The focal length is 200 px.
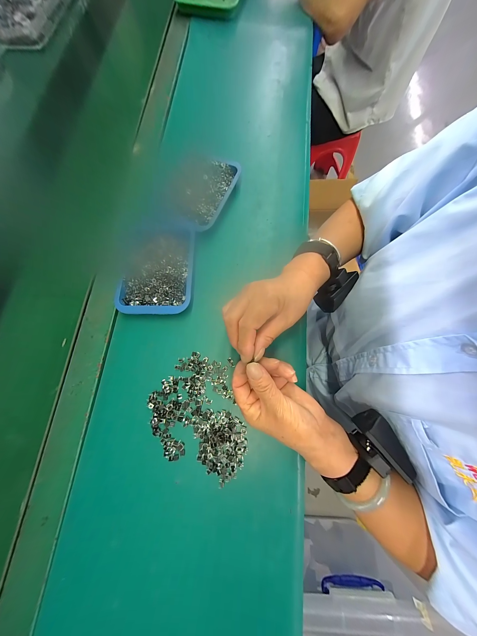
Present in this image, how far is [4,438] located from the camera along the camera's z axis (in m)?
0.29

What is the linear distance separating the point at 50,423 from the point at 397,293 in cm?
47.8

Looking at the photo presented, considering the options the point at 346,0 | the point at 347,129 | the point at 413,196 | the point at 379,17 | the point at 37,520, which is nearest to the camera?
the point at 413,196

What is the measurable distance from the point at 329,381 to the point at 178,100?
92.4cm

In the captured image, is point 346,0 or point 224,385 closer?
point 224,385

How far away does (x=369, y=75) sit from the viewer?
2.214 ft

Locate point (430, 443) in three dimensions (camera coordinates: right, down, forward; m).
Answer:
(0.169, 0.110, 0.175)

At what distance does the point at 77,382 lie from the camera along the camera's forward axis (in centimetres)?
29.6

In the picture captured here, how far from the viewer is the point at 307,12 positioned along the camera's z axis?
0.51 m

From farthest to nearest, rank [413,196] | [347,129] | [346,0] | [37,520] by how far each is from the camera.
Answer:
[347,129]
[346,0]
[37,520]
[413,196]

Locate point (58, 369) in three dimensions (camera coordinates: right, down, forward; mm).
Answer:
(-317, 90, 351)

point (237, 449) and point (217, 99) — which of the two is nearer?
point (237, 449)

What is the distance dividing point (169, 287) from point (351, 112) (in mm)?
964

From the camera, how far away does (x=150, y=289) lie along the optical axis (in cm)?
30.6

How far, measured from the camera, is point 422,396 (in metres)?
0.17

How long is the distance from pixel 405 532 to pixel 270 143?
24.63 inches

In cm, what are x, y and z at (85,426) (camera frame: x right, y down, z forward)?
(-21.6, 15.3, 28.2)

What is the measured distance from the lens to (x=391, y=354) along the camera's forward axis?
202 millimetres

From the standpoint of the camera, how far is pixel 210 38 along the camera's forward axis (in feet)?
1.68

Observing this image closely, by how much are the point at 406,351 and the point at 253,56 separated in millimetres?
816

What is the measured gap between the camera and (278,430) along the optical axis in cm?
20.7

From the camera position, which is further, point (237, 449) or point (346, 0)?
point (346, 0)

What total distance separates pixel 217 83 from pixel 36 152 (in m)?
0.52
